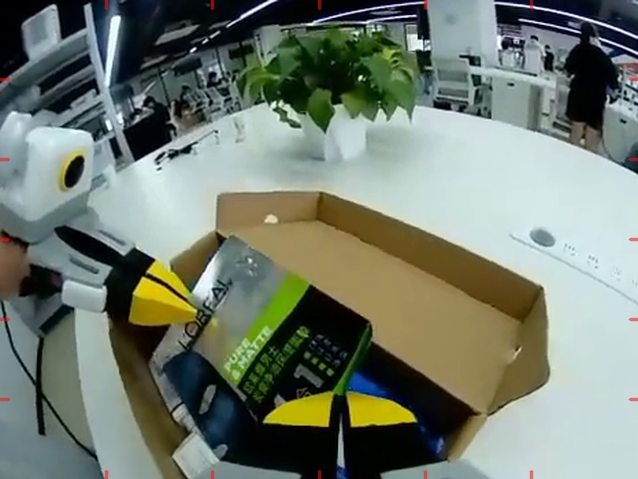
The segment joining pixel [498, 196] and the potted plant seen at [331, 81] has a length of 0.36m.
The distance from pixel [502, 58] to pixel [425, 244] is 5.67m.
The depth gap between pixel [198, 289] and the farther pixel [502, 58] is 3.44m.
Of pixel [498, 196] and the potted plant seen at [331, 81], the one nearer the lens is pixel [498, 196].
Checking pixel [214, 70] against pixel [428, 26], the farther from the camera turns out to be pixel [214, 70].
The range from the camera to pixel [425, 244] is 0.29m.
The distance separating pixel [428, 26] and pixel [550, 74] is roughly 2.44m.
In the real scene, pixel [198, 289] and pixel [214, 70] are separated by 6.89m, point to point.
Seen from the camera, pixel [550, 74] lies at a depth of 3.32m.
